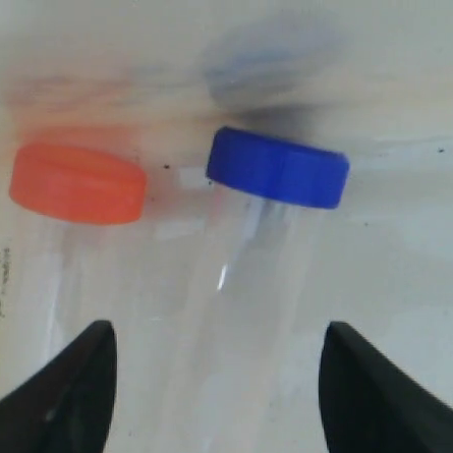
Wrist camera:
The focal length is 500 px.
How far left or right of the fingertips is the orange-red cap at column 60, row 182?
(A) left: 38 millimetres (B) right: 38 millimetres
Answer:
(A)
How far left or right of the fingertips is the blue cap at column 260, row 165?
Answer:
Right: 9 millimetres.
What's the distance from my viewpoint to the orange-red cap at column 60, row 182?
(A) 121 millimetres (B) 76 millimetres
Answer:
(A)
Depth reading at the blue cap at column 260, row 165?
(A) 112 millimetres (B) 73 millimetres (C) 47 millimetres (D) 30 millimetres
Answer:
(A)
